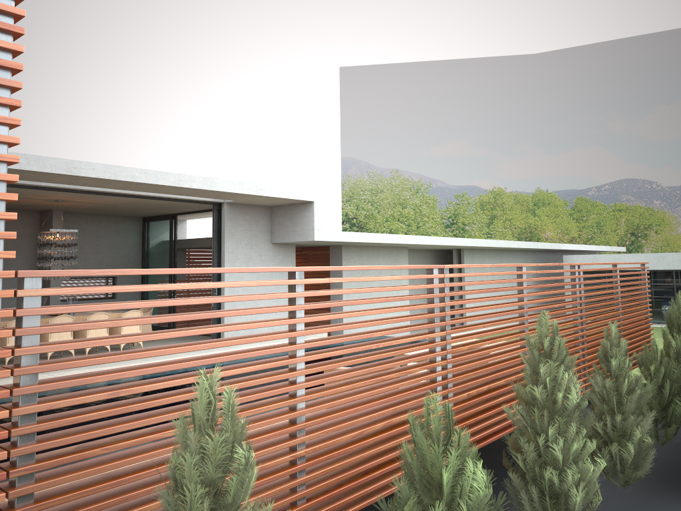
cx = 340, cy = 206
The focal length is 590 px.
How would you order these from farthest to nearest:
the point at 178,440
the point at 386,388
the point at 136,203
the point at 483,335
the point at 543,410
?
the point at 136,203, the point at 483,335, the point at 543,410, the point at 386,388, the point at 178,440

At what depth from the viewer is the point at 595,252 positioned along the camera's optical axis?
33.5 metres

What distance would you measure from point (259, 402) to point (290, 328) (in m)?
0.52

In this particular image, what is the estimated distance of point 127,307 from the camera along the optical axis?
2.99 meters

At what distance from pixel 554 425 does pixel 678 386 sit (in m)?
3.87

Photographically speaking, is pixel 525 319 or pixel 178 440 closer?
pixel 178 440

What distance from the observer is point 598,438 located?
633 cm

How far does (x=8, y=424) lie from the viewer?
263 cm

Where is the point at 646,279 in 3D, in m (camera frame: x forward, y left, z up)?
(10.79, -5.61, -1.35)

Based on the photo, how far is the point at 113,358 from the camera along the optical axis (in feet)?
9.56

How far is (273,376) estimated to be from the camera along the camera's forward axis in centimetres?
371

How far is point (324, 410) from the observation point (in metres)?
4.21

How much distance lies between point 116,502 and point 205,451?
967 millimetres

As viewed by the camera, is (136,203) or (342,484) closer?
(342,484)

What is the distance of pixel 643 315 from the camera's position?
34.1 ft

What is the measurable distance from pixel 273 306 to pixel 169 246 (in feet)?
43.3

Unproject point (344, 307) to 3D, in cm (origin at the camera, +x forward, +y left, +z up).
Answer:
(1658, -10, -286)

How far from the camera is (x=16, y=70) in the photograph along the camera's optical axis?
2.70 m

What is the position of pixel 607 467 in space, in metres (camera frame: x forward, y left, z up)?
(6.21, -2.82, -2.76)

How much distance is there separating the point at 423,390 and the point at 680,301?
20.6 ft

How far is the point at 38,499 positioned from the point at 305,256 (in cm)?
1533

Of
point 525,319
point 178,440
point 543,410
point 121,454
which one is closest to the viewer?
point 178,440

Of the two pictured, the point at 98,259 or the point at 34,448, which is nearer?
the point at 34,448
